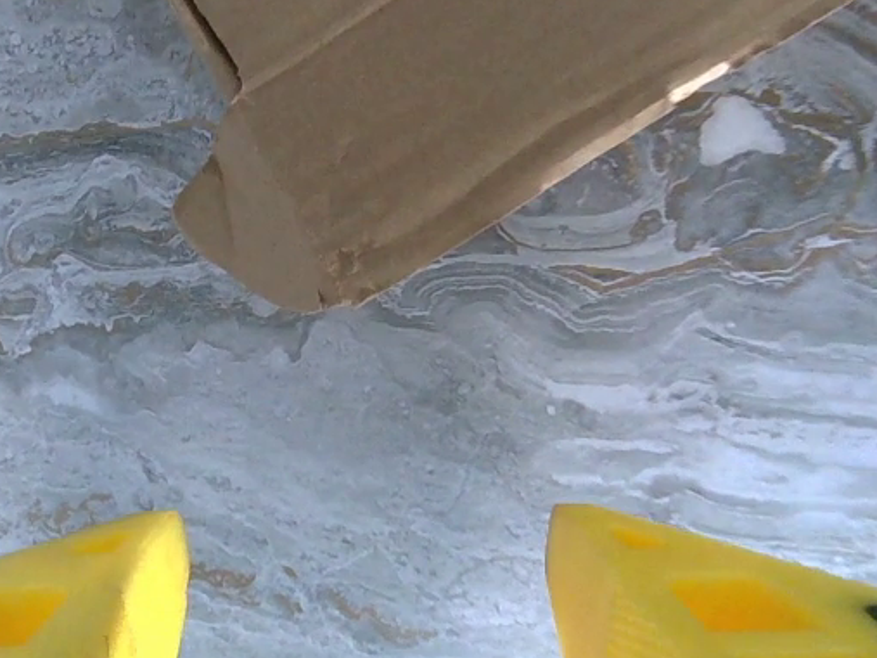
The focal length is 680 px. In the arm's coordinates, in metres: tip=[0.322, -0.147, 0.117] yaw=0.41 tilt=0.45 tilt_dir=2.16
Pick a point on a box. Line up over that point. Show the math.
Box: at (426, 45)
Spot straight below the gripper: (392, 414)
Offset right in the picture ≈ 0.009 m
Offset up in the picture ≈ 0.078 m
Picture right, in the arm's axes = (cos(yaw), sin(yaw)) = (cos(0.41), sin(0.41)) = (0.917, 0.399)
Picture up, in the arm's axes = (-sin(yaw), cos(yaw)) = (-0.399, 0.917)
Move = offset right × picture right + offset up × picture up = 0.009 × (0.917, 0.399) + 0.078 × (-0.399, 0.917) = (-0.023, 0.075) m
Target = tip + move = (0.322, -0.147) + (-0.023, 0.075) = (0.299, -0.072) m
Distance to move = √((-0.023)² + 0.075²) = 0.078 m
Already lined up (within 0.02 m)? 0.078 ≥ 0.02, so no
